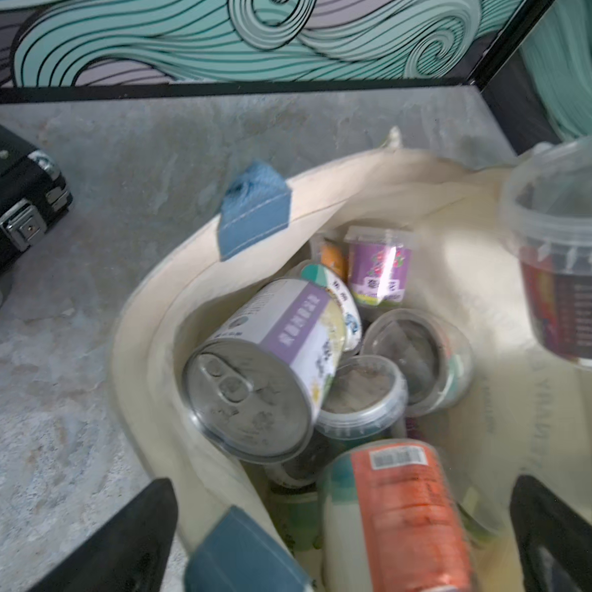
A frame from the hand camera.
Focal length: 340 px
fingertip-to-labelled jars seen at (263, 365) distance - 91 mm
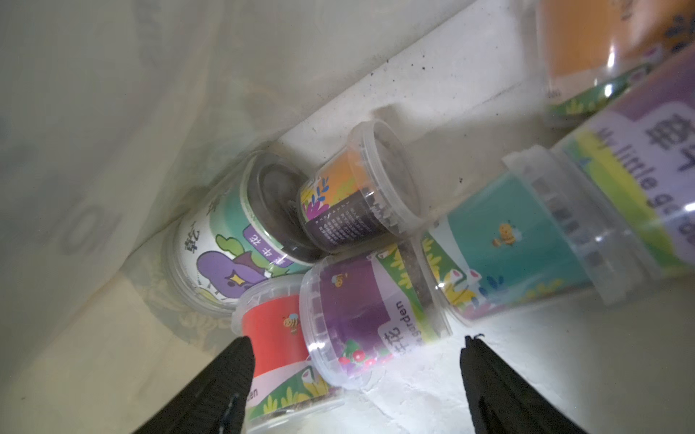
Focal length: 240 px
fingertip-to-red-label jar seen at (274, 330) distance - 54 mm
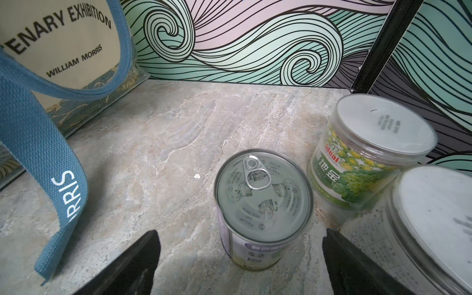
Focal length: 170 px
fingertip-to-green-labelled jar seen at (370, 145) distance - 135 mm
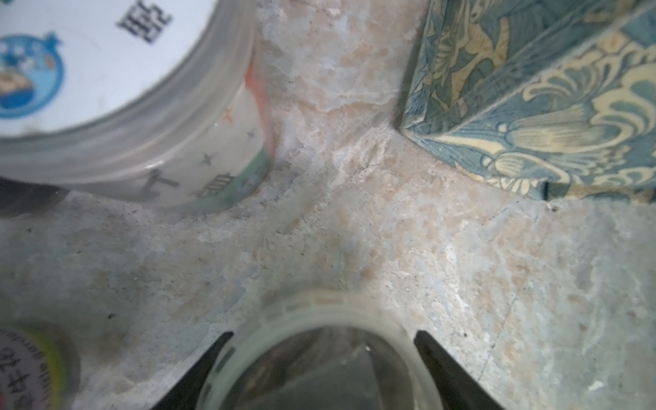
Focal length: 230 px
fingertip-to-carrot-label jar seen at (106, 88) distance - 98 mm
